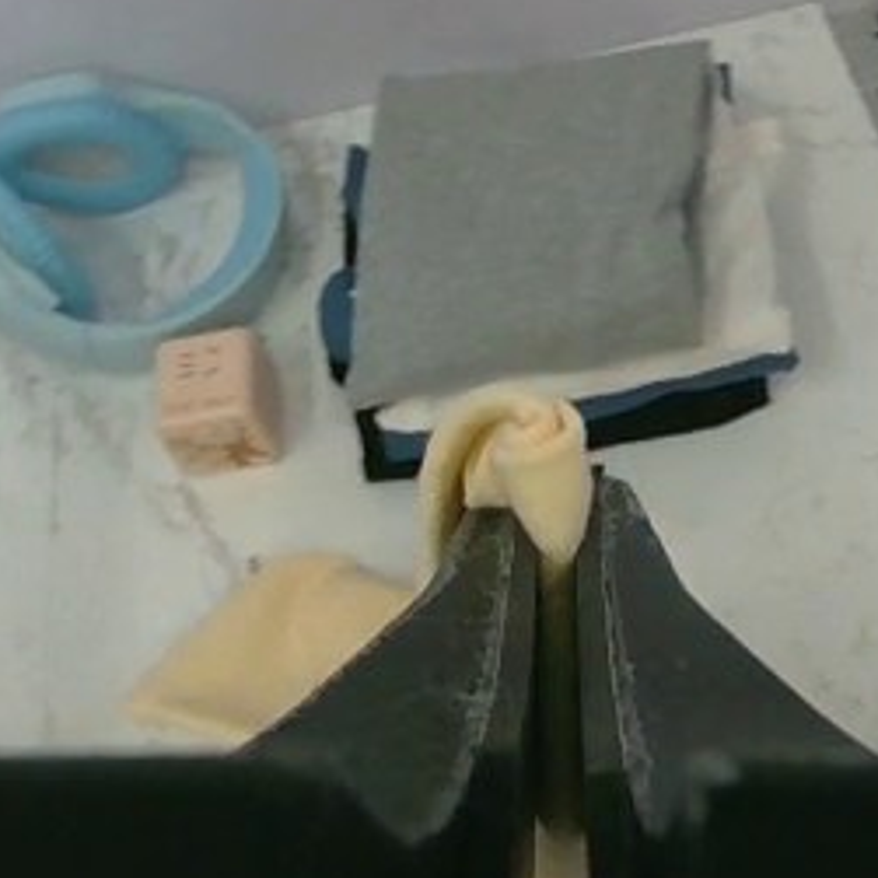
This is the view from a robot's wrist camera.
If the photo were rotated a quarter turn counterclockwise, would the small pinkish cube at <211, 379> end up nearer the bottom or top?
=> bottom
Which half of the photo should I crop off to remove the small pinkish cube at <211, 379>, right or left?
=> left
